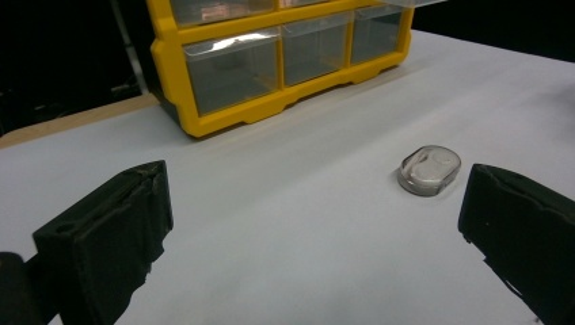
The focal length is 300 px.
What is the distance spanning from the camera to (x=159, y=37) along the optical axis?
0.267 m

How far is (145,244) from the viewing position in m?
0.074

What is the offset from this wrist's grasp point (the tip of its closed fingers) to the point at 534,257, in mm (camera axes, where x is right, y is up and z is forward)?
(48, -15, -46)

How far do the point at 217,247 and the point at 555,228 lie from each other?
0.204m

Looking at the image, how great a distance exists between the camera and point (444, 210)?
9.78 inches

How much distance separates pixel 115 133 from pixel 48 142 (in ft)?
0.250

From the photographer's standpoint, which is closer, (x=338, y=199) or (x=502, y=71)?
(x=338, y=199)

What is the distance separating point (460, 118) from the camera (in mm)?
368

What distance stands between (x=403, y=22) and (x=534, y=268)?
1.603ft

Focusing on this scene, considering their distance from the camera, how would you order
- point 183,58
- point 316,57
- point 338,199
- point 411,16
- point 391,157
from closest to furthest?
point 338,199 → point 183,58 → point 391,157 → point 316,57 → point 411,16

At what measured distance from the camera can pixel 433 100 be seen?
407mm

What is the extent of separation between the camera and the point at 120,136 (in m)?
0.358

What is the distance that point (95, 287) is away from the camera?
5.9 cm

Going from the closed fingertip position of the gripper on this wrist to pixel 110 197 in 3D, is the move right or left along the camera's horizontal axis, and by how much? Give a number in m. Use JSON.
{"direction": "left", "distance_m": 0.050}

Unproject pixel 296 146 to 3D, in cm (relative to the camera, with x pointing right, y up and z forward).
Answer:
(1.0, 1.8, 32.9)

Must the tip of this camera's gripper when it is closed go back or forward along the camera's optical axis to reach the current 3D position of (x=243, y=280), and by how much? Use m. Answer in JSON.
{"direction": "forward", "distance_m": 0.090}

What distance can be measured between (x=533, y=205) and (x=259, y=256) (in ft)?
0.590

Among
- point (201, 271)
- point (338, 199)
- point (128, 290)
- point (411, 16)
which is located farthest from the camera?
point (411, 16)

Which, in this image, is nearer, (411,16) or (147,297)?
(147,297)

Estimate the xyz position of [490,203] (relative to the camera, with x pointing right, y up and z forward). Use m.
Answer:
(0.054, -0.011, 0.078)

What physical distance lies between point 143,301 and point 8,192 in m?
0.204

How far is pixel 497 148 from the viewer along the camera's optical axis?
316mm

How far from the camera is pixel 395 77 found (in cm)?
47.3

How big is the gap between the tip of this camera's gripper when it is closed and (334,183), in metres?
0.169

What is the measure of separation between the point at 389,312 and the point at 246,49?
0.286 meters

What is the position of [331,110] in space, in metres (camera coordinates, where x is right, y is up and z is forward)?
(0.058, 0.070, 0.392)
